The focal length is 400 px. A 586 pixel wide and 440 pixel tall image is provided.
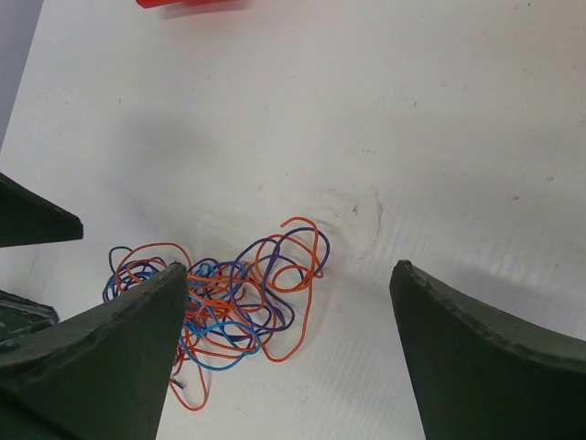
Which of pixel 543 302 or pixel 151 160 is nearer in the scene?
pixel 543 302

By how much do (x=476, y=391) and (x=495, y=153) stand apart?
0.513 feet

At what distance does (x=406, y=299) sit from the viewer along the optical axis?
131 mm

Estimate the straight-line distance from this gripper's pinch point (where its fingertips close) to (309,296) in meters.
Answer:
0.11

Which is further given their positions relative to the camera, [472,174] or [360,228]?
[360,228]

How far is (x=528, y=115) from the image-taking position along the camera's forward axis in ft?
0.65

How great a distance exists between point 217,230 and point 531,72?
0.22 metres

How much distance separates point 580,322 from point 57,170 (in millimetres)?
508

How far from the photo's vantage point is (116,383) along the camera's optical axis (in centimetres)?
8.9

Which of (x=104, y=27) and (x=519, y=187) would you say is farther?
(x=104, y=27)

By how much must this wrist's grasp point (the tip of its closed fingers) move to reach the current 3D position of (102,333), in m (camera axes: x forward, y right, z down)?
(-0.066, -0.037, 0.007)

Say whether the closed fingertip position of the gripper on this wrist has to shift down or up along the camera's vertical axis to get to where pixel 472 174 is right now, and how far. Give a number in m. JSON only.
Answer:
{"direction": "up", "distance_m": 0.041}

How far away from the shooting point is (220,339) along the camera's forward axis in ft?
0.94

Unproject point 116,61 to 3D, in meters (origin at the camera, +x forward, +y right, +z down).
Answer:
(0.417, -0.189, -0.169)

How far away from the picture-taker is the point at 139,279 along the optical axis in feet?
1.12

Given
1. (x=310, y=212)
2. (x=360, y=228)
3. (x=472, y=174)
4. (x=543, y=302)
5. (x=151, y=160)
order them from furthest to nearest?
(x=151, y=160) > (x=310, y=212) > (x=360, y=228) > (x=472, y=174) > (x=543, y=302)

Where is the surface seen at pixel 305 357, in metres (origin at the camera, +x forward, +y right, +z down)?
(0.247, 0.007, 0.086)

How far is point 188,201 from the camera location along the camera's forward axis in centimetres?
32.8

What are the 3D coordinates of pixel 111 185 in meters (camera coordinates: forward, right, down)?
(0.393, -0.184, -0.035)

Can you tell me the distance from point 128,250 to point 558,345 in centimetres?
35.6

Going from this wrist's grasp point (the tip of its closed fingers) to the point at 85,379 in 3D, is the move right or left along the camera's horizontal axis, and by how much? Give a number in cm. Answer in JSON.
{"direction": "left", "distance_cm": 3.6}

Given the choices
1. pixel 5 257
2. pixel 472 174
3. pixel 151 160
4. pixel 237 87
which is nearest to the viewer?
pixel 472 174

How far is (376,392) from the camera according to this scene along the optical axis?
8.63 inches

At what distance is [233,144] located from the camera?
1.013 ft

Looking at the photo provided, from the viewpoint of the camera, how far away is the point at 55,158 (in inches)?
18.33

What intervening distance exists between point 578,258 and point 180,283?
0.573ft

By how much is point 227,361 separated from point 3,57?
0.64 metres
